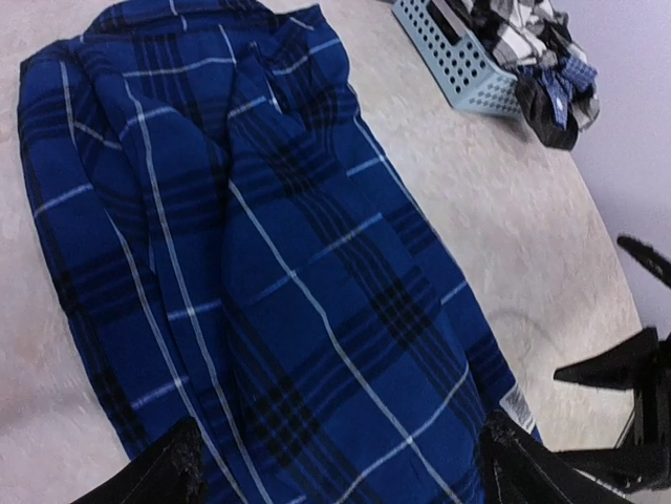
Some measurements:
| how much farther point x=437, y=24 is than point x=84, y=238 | 8.3 inches. |
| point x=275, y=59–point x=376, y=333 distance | 9.4 inches. |
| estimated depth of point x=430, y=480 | 7.7 inches. |
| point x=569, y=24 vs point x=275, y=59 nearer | Point x=275, y=59. |
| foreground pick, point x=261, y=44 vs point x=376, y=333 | Point x=376, y=333. |
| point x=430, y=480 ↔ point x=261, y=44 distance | 14.0 inches. |
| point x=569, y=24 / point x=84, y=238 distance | 32.5 inches. |
